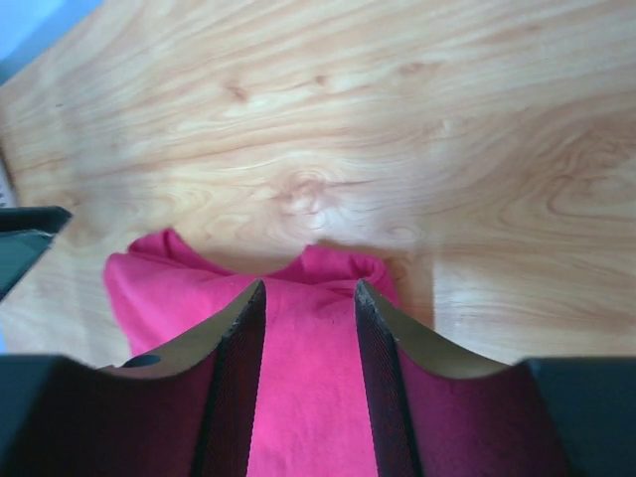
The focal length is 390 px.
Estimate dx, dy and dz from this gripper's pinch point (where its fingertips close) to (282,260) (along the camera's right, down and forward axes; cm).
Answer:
(-1.6, -0.7, 6.7)

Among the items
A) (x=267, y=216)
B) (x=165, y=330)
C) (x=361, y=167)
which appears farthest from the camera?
(x=165, y=330)

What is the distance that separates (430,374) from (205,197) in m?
0.21

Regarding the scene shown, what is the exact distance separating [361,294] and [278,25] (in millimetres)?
138

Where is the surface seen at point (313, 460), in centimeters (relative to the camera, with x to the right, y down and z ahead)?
(0.0, 11.4, 19.4)

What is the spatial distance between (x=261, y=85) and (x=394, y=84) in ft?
0.25

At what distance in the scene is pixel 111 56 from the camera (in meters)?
0.28

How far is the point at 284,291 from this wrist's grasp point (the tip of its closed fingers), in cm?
3.8

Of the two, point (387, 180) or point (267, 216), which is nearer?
point (387, 180)

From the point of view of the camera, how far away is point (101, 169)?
325 mm

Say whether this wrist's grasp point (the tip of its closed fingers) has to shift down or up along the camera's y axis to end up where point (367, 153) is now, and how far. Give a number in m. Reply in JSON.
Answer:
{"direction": "up", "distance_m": 0.057}

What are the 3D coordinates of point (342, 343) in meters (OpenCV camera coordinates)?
(0.013, 0.047, 0.170)

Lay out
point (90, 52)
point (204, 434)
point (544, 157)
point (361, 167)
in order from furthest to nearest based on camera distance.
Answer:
point (90, 52), point (361, 167), point (544, 157), point (204, 434)

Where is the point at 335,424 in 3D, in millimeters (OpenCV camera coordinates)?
(10, 90, 183)

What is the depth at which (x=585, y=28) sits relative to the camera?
0.383 ft

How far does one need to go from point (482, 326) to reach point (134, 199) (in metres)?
0.26

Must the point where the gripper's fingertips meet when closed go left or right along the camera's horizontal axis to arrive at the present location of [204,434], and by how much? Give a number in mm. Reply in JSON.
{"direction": "left", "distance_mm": 18}

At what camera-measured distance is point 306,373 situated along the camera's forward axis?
0.18m

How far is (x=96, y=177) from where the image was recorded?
333mm

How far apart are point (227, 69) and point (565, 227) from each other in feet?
0.59

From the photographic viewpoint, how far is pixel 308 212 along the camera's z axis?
198 millimetres

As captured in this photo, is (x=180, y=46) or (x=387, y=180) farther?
(x=180, y=46)

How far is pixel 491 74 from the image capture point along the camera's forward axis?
0.14 m

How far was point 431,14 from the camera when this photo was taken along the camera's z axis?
143 mm

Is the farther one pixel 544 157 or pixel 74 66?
pixel 74 66

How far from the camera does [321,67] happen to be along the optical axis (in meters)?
0.18

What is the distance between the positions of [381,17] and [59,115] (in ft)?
1.10
